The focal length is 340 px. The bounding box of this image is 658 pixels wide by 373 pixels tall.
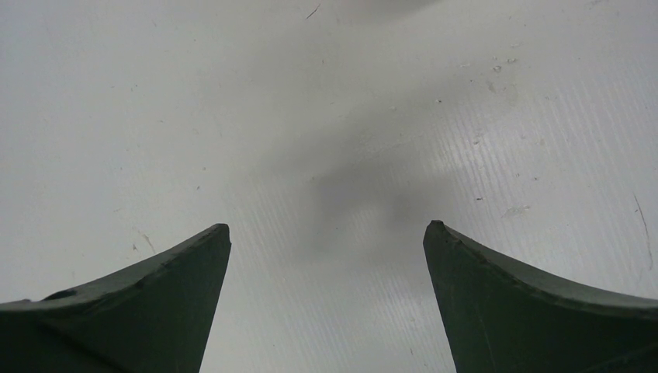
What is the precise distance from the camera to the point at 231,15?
0.257m

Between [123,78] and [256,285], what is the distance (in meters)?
0.207

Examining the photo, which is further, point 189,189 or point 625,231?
point 189,189

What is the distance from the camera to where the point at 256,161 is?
0.855 feet

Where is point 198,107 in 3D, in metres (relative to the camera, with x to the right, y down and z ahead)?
(-0.104, -0.063, 0.269)

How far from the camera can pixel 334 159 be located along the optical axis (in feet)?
0.808

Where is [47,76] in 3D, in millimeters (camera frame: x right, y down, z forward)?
(-254, -98, 301)

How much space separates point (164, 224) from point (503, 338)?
0.898 ft

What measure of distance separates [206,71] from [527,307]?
0.870 feet

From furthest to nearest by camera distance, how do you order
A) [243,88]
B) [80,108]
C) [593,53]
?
[80,108]
[243,88]
[593,53]

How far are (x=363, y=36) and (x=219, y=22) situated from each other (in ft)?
0.376

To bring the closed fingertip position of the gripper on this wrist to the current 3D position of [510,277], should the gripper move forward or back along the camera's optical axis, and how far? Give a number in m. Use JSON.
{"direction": "back", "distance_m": 0.067}

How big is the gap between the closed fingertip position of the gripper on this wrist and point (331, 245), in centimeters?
10.7

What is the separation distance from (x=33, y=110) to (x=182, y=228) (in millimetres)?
186

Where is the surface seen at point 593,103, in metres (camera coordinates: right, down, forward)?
(0.167, -0.051, 0.206)

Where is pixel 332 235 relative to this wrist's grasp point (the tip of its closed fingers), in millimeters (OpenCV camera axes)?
(5, 19, 102)

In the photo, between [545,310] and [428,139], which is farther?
[428,139]

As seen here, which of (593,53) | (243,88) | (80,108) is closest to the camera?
(593,53)

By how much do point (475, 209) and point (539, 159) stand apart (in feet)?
0.168

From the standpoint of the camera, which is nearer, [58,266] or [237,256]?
[237,256]

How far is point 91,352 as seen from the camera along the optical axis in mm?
63

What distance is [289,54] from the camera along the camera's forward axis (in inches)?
9.79

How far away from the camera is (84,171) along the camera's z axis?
30.0cm

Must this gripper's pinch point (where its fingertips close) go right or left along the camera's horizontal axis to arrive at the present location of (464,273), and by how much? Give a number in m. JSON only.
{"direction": "right", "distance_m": 0.045}

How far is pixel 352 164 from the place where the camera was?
0.799 ft

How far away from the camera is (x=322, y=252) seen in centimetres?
25.4

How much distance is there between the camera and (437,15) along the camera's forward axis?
0.225m
